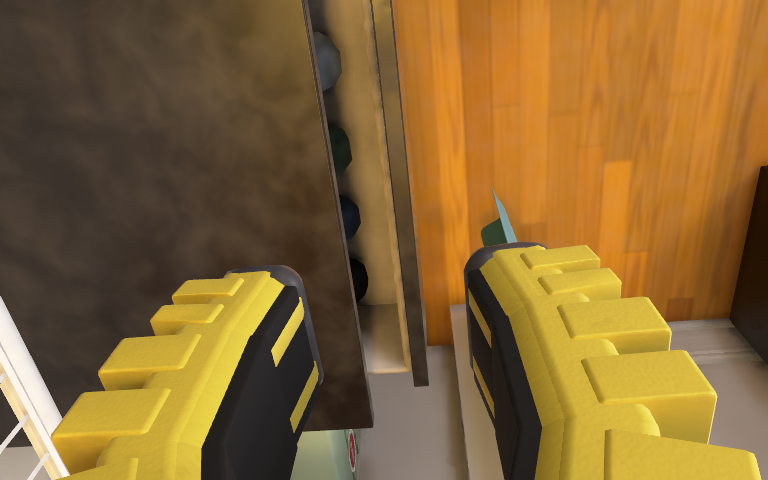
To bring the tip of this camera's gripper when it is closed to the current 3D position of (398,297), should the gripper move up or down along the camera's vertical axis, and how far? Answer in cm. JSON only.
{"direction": "down", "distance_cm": 3.5}

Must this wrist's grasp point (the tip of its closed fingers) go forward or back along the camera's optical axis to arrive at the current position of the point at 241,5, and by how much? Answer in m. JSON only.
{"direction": "forward", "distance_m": 0.268}

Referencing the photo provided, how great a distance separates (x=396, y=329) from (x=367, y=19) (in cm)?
35.3

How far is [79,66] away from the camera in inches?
16.03

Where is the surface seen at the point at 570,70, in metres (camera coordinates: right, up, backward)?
(0.361, 0.328, -1.089)

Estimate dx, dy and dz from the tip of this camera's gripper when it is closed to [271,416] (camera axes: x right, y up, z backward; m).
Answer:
(-0.021, -0.009, 0.017)

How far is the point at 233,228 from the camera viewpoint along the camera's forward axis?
0.46 m

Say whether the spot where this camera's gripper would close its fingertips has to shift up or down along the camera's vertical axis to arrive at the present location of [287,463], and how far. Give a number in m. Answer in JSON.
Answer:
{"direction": "down", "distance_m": 0.020}

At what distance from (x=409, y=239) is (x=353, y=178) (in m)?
0.15

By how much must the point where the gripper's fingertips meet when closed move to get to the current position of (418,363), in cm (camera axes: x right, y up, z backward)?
(3.4, -10.5, -46.1)

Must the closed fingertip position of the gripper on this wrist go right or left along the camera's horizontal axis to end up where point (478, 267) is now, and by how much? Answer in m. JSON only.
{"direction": "right", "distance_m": 0.018}

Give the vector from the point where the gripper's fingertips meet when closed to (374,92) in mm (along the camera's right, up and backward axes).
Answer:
(-9, 143, -345)

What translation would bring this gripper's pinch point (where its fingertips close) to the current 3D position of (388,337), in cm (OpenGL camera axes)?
(0.4, -8.9, -52.7)

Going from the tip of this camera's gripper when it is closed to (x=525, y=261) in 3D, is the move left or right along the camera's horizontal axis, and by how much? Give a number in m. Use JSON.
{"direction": "right", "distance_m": 0.026}

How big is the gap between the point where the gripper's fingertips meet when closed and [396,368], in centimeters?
49.3

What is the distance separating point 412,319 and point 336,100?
0.24 metres

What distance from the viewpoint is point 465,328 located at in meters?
1.26

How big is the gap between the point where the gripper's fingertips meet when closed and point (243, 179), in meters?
0.35

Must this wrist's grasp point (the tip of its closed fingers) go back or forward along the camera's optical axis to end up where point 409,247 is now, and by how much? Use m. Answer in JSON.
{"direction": "forward", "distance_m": 0.399}

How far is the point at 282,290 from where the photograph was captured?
0.11m
